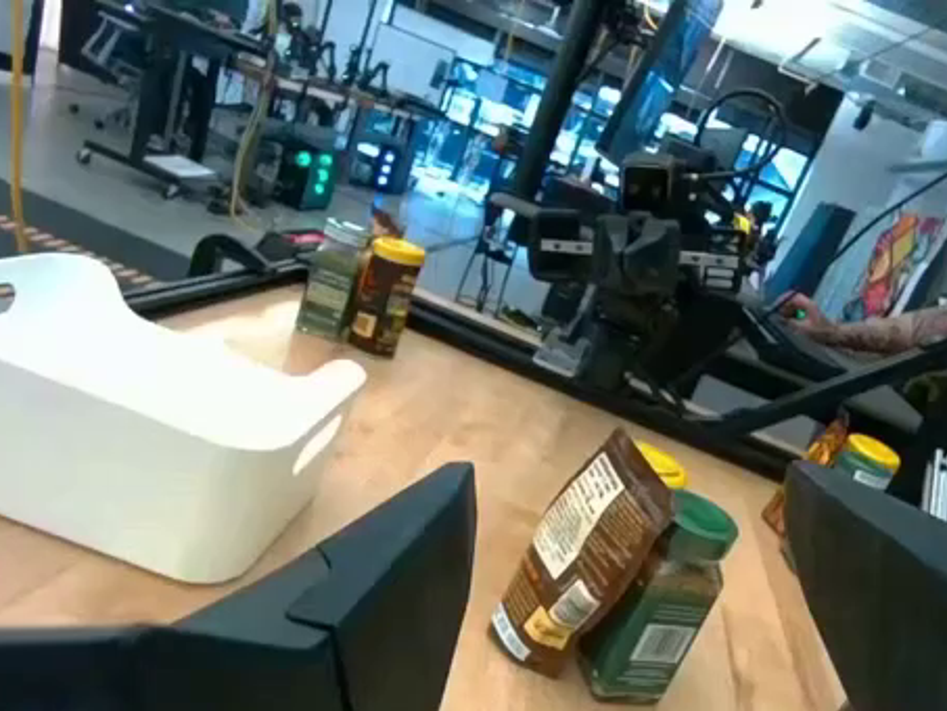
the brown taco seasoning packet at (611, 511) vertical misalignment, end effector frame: 11.5cm down
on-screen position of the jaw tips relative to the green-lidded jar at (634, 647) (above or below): above
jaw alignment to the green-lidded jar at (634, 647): 2.4cm to the right, 18.2cm down
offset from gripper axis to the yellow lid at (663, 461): 4.3cm to the right, 10.8cm down
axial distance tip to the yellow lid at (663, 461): 23.1cm
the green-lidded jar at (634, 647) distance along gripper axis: 17.4cm
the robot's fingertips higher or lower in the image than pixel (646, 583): higher
